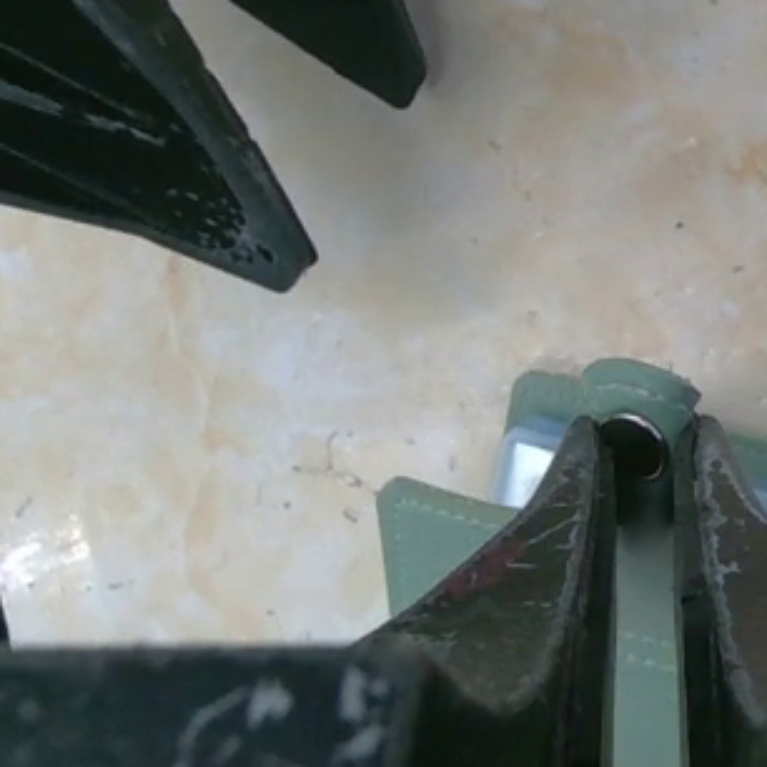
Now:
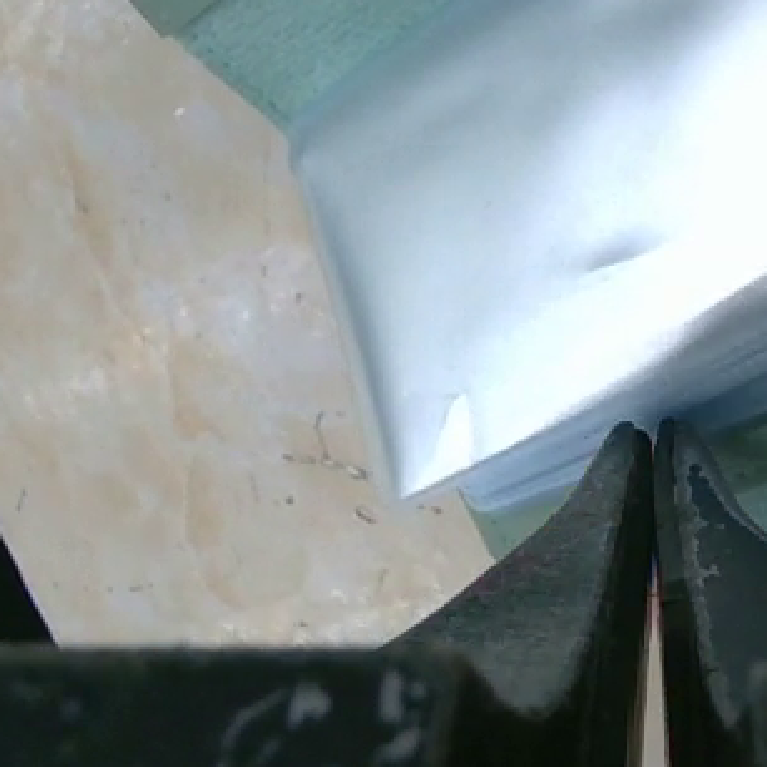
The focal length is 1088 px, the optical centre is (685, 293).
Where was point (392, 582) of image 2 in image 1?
[364, 573]
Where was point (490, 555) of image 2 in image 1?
[449, 546]
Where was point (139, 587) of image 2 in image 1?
[118, 585]
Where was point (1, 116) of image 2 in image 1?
hidden
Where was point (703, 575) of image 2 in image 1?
on the gripper
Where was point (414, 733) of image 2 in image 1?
on the gripper
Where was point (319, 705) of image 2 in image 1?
on the gripper
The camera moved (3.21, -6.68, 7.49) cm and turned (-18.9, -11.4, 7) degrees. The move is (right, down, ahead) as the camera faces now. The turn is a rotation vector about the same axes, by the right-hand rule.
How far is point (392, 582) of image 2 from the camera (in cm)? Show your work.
Same point in image 1: (364, 573)
Lens distortion: small
Corrected for the turn = (364, 573) rotated by (18.9, 11.4, -7) degrees = (609, 226)
Disparity in y = 226 - 582 = -356 px
Pixels from centre = 226 - 293 = -67 px
Depth = (focal length * move down - pixels from centre * move ahead) / disparity = (1088 * (-6.68) - (-67) * 7.49) / (-356) = (-7267.84 - (-501.83)) / (-356) = -6766.01 / (-356) = 19.0 cm
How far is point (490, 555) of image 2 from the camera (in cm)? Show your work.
Same point in image 1: (449, 546)
Lens distortion: small
Corrected for the turn = (449, 546) rotated by (18.9, 11.4, -7) degrees = (683, 193)
Disparity in y = 193 - 555 = -362 px
Pixels from centre = 193 - 293 = -100 px
Depth = (focal length * move down - pixels from centre * move ahead) / disparity = (1088 * (-6.68) - (-100) * 7.49) / (-362) = (-7267.84 - (-749)) / (-362) = -6518.84 / (-362) = 18.0 cm
